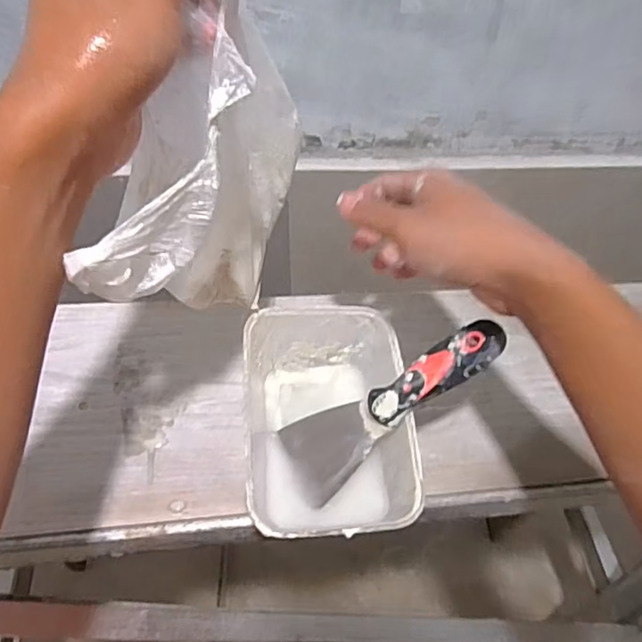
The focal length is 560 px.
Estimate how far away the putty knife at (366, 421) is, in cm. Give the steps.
Opposite edges: (299, 486), (494, 321)
Physical size parallel to the image plane: about 18.5 cm
Size in pixels = sqrt((494 - 299)^2 + (486 - 321)^2) = 255 px
Depth = focal length * physical size / size in pixels = 560 * 18.5 / 255 = 40.6 cm
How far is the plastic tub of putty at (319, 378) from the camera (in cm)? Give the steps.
Opposite edges: (329, 304), (329, 536)
Physical size parallel to the image plane: about 17.8 cm
Size in pixels = 536 - 304 = 232 px
Depth = focal length * physical size / size in pixels = 560 * 17.8 / 232 = 43.0 cm
